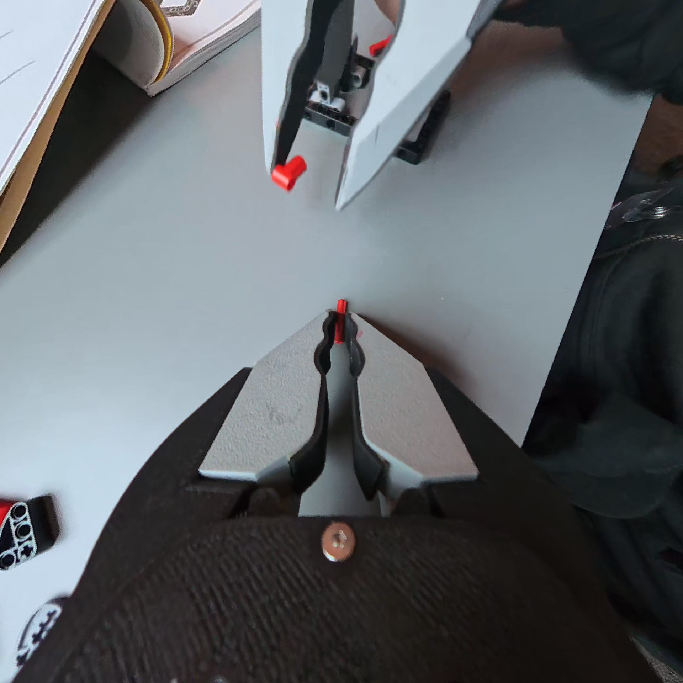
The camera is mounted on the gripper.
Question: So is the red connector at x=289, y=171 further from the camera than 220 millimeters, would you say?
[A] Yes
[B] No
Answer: [B]

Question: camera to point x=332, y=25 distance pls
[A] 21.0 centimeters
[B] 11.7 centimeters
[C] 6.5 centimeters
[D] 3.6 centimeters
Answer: [B]

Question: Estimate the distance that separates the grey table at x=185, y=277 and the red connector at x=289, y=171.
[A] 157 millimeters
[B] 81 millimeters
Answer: [B]

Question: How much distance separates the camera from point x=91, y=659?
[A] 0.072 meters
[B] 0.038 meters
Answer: [B]

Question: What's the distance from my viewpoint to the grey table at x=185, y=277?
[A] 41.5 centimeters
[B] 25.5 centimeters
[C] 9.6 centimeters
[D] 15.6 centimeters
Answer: [D]

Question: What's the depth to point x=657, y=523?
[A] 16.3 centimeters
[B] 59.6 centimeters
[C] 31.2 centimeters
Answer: [A]

